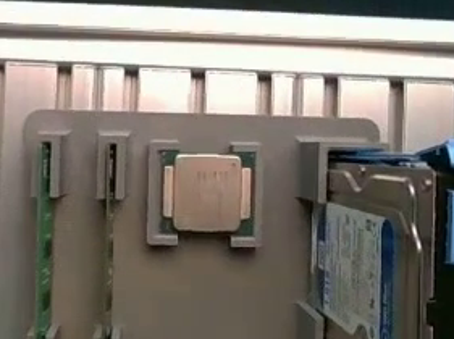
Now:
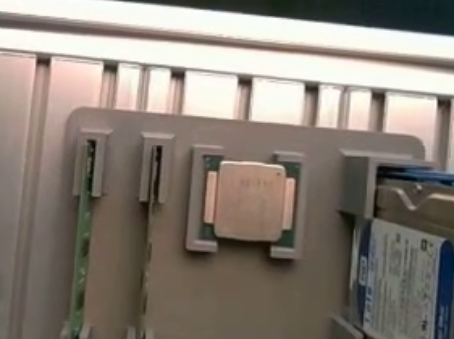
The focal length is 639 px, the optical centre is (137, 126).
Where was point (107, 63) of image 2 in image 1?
[61, 65]
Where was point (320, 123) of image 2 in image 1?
[275, 112]
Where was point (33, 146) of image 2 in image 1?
out of view
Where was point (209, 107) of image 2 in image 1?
[164, 102]
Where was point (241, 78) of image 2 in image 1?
[194, 71]
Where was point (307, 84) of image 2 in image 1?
[260, 74]
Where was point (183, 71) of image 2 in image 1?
[136, 69]
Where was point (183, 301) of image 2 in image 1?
[148, 295]
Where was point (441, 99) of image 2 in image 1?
[394, 80]
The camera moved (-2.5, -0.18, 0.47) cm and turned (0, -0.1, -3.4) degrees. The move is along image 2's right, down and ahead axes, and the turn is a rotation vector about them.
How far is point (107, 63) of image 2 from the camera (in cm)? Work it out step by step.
In image 1: (61, 65)
Lens distortion: small
Without the rotation = (61, 65) rotated by (0, 0.1, 3.4) degrees = (66, 61)
Disparity in x = 66 − 107 = -41 px
Pixels from centre = 66 − 137 = -71 px
Depth = (focal length × move right − pixels from centre × move ahead) ÷ disparity = (639 × (-2.5) − (-71) × 0.47) ÷ (-41) = (-1597.5 − (-33.37)) ÷ (-41) = -1564.13 ÷ (-41) = 38.1 cm
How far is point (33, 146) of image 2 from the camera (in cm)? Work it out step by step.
In image 1: out of view, so can't triangulate
Estimated depth ≈ 37.7 cm
